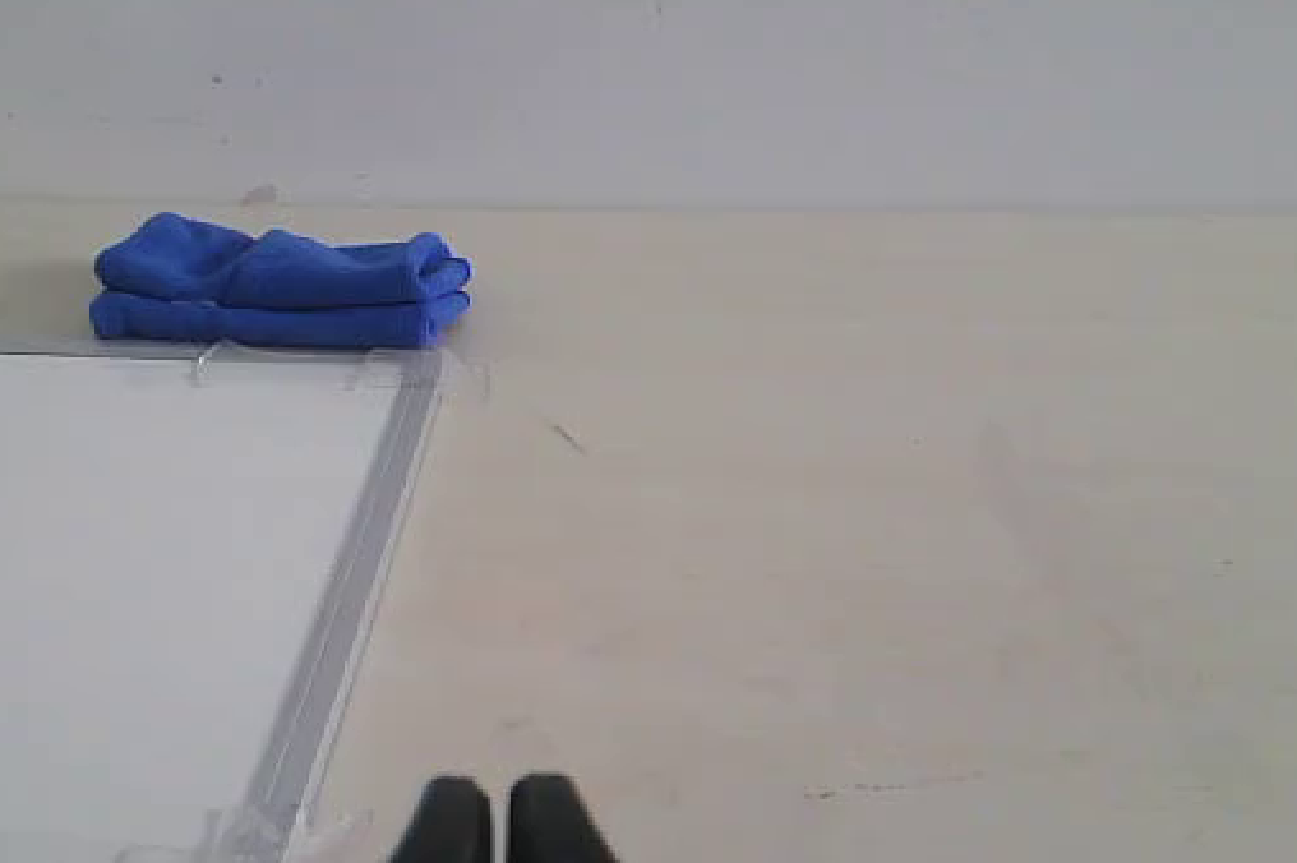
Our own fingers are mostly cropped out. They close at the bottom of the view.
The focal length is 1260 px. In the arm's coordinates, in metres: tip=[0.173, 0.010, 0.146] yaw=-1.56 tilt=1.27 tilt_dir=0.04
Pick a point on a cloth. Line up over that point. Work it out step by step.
Cloth: at (284, 284)
Spot straight below the gripper: below the picture
Offset right in the picture: about -0.103 m
Offset up in the picture: about 0.407 m
Picture right, in the arm's axes = (cos(yaw), sin(yaw)) = (cos(-1.56), sin(-1.56)) = (0.011, -1.000)
Picture up, in the arm's axes = (-sin(yaw), cos(yaw)) = (1.000, 0.011)
Move = offset right * picture right + offset up * picture up = -0.103 * (0.011, -1.000) + 0.407 * (1.000, 0.011) = (0.406, 0.107) m
Target = tip + move = (0.173, 0.010) + (0.406, 0.107) = (0.579, 0.117) m
Length of the move = sqrt(0.406^2 + 0.107^2) = 0.420 m
Already lined up (within 0.02 m)? 0.420 >= 0.02, so no
